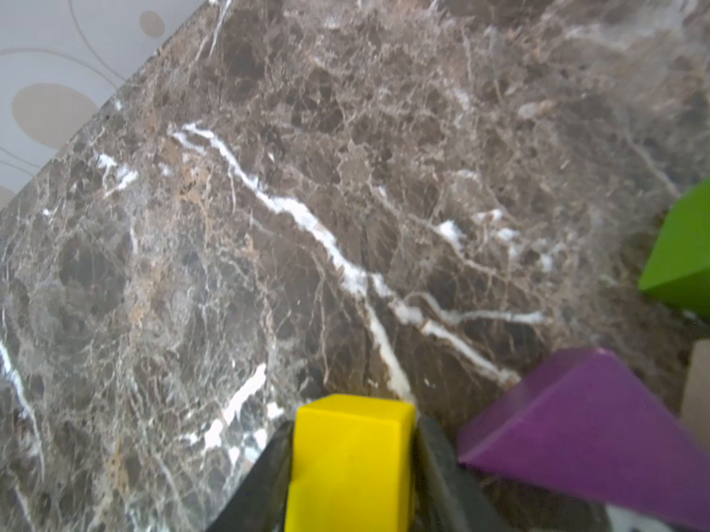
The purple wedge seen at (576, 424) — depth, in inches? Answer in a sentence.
I'd say 2.5 in.
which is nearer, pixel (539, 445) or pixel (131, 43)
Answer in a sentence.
I'd say pixel (539, 445).
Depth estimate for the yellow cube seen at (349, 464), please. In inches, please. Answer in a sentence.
The camera is 3.0 in from the yellow cube seen at (349, 464).
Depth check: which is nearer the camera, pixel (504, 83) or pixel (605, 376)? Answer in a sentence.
I'd say pixel (605, 376).
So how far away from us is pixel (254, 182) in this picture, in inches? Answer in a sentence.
It's roughly 5.9 in from the lens.
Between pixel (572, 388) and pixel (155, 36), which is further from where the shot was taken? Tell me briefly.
Farther: pixel (155, 36)
